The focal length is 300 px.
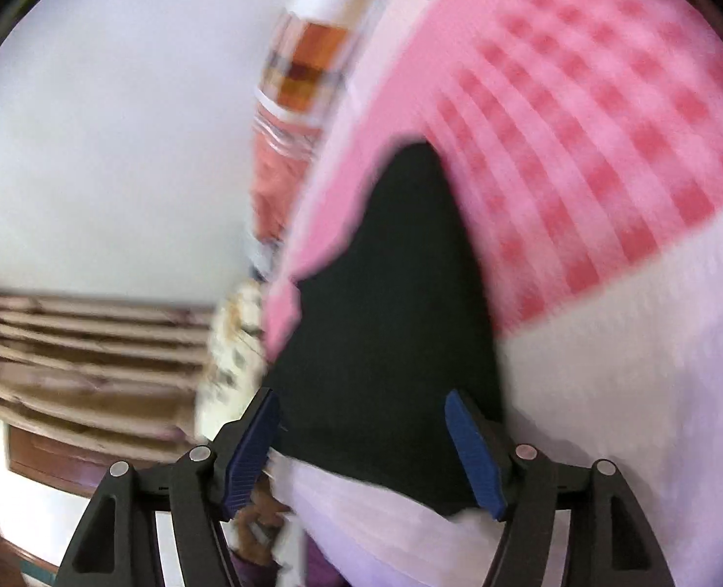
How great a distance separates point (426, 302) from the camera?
0.15 meters

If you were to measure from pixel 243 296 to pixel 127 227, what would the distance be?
48.9 centimetres

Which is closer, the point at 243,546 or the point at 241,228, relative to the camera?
the point at 243,546

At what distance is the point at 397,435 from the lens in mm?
161

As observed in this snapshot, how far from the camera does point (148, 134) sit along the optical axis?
529 millimetres

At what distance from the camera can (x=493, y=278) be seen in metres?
0.12

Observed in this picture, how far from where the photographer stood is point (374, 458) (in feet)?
0.58

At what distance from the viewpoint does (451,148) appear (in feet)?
0.51

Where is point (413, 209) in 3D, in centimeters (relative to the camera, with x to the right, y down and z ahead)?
(3.1, -5.0, 17.3)

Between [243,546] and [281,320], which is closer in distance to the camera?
[243,546]

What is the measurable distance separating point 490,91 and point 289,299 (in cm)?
49.8

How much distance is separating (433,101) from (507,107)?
0.08 metres

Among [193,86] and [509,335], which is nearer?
[509,335]

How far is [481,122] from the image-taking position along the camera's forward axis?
0.433ft

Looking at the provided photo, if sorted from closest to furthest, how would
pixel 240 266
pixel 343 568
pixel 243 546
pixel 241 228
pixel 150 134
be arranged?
pixel 343 568 → pixel 243 546 → pixel 150 134 → pixel 241 228 → pixel 240 266

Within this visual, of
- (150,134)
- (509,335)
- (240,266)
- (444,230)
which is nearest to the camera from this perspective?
(509,335)

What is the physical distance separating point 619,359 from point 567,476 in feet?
0.13

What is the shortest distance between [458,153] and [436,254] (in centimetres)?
6.1

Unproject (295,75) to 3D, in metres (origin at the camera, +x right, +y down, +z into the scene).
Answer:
(-0.104, -0.350, 0.380)

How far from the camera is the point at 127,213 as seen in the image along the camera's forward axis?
2.349 ft

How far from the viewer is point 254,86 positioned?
50.3 centimetres

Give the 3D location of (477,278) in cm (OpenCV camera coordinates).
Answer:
(5.3, -0.7, 13.1)

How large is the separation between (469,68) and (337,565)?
1.458ft
